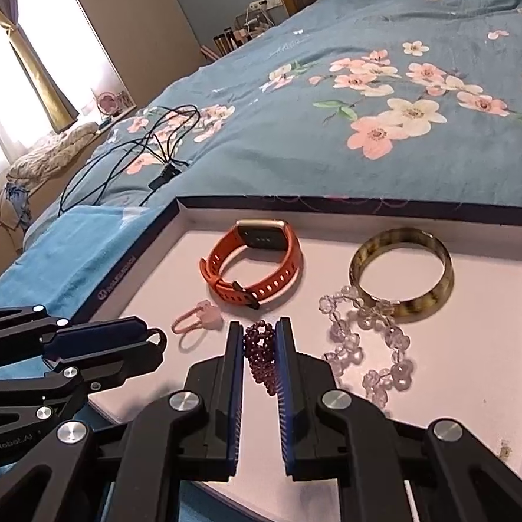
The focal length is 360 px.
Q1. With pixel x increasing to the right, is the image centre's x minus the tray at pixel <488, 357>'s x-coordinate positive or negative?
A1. Negative

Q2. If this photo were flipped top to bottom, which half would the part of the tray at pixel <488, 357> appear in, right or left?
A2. Right

